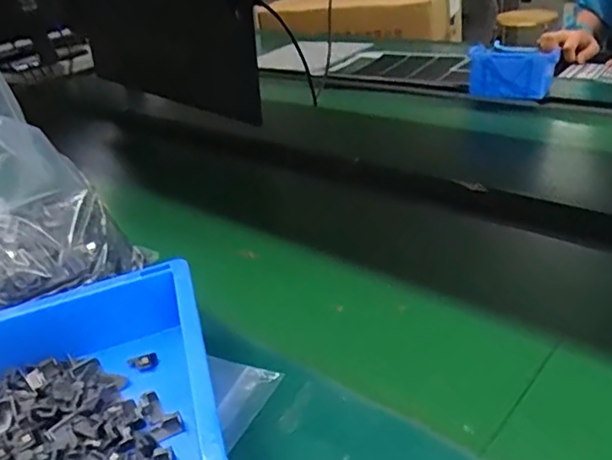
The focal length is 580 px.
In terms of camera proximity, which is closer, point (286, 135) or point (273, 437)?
point (273, 437)

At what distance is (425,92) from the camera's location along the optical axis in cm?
99.4

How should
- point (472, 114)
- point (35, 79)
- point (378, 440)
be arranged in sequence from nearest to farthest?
point (378, 440) → point (472, 114) → point (35, 79)

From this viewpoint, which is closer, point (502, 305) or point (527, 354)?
point (527, 354)

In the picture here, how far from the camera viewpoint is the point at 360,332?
474 mm

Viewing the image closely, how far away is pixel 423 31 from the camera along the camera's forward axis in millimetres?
1514

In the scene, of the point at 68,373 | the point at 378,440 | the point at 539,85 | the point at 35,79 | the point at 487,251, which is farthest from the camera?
the point at 35,79

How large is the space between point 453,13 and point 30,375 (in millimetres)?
1521

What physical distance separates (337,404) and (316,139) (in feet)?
1.999

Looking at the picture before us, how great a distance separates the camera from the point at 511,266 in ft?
2.304

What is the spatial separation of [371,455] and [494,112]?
29.06 inches

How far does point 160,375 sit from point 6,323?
11.8 cm

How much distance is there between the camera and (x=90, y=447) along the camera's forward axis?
35.9 centimetres

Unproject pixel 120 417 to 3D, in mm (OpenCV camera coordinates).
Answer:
(-122, 123, 377)

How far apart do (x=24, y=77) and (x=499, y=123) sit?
3.826ft

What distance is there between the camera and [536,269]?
700 millimetres

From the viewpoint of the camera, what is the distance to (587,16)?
124.1 cm

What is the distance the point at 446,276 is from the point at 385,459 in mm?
380

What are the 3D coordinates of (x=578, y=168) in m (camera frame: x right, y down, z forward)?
(0.476, -0.107, 1.005)

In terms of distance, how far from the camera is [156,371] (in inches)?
16.48

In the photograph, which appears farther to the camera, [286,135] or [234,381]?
[286,135]

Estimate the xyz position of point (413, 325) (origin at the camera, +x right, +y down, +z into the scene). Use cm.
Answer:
(9.1, 8.0, 48.6)

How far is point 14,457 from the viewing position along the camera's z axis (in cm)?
34.6
